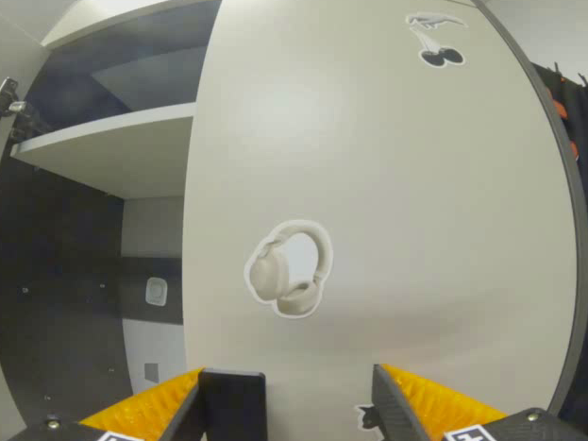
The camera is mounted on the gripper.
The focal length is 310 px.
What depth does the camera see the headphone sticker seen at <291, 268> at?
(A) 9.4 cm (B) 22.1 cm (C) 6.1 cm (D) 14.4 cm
D
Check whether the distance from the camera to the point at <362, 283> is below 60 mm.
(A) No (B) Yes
A
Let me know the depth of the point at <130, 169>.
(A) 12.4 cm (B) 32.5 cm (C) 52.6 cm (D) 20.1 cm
B
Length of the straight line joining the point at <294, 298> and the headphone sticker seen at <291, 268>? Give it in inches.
0.7 in
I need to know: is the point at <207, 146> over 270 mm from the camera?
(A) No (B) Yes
A
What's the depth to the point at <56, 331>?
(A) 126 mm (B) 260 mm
B
